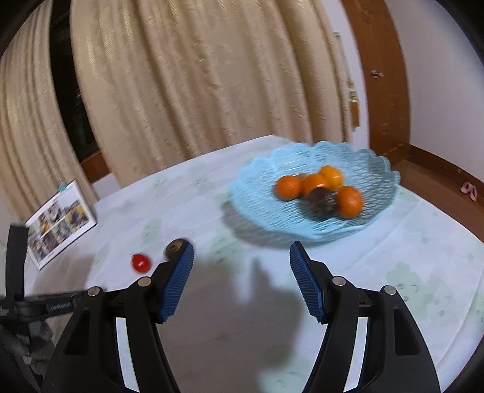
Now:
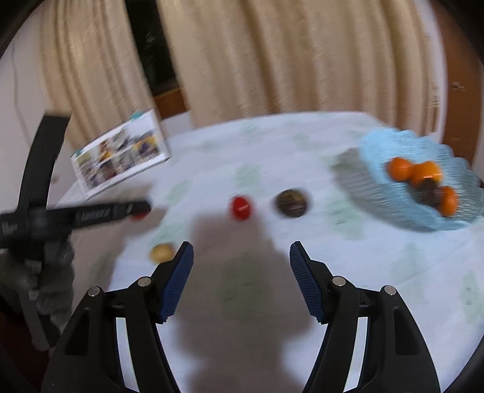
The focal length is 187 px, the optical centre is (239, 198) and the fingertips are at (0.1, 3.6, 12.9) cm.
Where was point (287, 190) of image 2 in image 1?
[173, 241]
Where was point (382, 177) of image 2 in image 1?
[264, 203]
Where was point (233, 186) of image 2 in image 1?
[140, 244]
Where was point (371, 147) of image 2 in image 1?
[253, 176]
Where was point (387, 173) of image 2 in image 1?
[275, 197]
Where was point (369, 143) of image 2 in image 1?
[248, 173]
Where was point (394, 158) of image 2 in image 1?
[281, 178]
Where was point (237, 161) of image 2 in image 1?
[146, 218]
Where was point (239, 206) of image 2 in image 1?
[137, 263]
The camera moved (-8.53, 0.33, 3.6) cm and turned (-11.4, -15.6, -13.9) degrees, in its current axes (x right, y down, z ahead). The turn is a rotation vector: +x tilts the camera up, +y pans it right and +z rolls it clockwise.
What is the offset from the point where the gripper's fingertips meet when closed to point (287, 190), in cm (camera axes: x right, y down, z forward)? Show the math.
Same point in image 1: (173, 241)
Lens distortion: too large to triangulate
Estimated depth ≈ 21.4 cm
Right of the camera = (x - centre x) * depth / focal length = (287 - 239) * 21.4 / 187 = 5.5 cm
Down from the camera = (y - centre y) * depth / focal length = (190 - 198) * 21.4 / 187 = -0.9 cm
Offset = (right, down, depth) - fingertips = (5.5, -0.9, 21.4) - (0.1, 3.6, 12.9) = (5.4, -4.5, 8.5) cm
If I closed now, would that point be between the fingertips? no
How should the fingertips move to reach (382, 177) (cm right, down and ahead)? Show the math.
Same point in image 1: (264, 203)
Lens distortion: too large to triangulate
Estimated depth ≈ 21.0 cm
Right of the camera ≈ 20.6 cm
Down from the camera ≈ -3.0 cm
Offset = (right, down, depth) - fingertips = (20.6, -3.0, 21.0) - (0.1, 3.6, 12.9) = (20.5, -6.6, 8.1) cm
If I closed now, would that point be between the fingertips? no
